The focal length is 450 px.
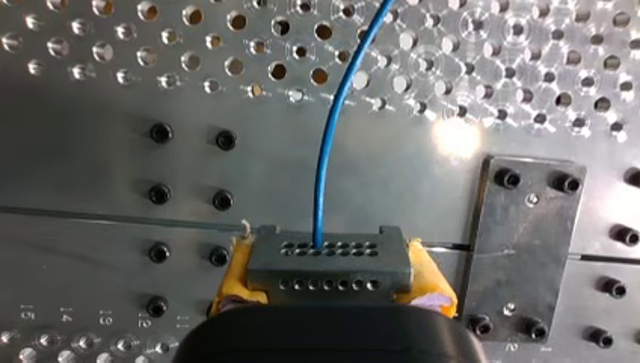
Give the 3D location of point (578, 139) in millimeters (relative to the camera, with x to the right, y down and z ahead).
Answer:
(129, -27, 229)

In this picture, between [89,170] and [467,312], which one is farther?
[467,312]

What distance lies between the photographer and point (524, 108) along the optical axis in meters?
0.224

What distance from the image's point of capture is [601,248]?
243 millimetres

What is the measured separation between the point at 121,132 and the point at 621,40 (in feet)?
0.799

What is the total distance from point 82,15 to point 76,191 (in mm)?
82

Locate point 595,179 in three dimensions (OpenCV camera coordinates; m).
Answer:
(0.140, -0.008, 0.234)

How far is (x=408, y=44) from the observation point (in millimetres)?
215

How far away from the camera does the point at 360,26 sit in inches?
8.34

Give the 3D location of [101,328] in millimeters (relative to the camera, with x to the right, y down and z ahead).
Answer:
(-116, 71, 241)

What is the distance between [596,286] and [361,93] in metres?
0.166

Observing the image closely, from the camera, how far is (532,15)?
0.214m

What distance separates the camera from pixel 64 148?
21.9 cm

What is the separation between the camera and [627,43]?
0.219m

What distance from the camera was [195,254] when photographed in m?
0.234

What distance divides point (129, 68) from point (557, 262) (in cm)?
23.3

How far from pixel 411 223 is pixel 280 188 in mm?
70

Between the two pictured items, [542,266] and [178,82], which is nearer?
[178,82]

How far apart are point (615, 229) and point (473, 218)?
0.077m

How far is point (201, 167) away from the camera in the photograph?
0.733 feet
